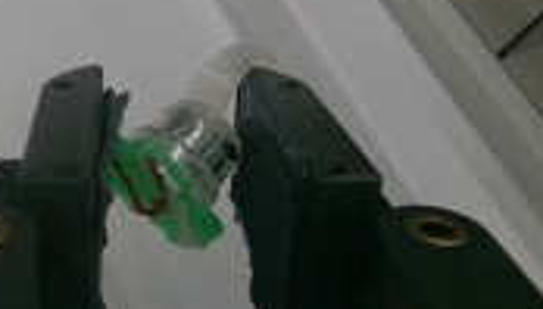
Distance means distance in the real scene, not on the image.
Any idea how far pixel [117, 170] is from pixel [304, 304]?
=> Going straight from pixel [117, 170] to pixel [304, 304] covers 28 millimetres.
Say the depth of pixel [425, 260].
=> Along the camera's viewing axis, pixel [425, 260] is 68 millimetres out.
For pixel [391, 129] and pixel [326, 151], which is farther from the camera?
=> Seen from the camera, of pixel [391, 129] and pixel [326, 151] the further one is pixel [391, 129].
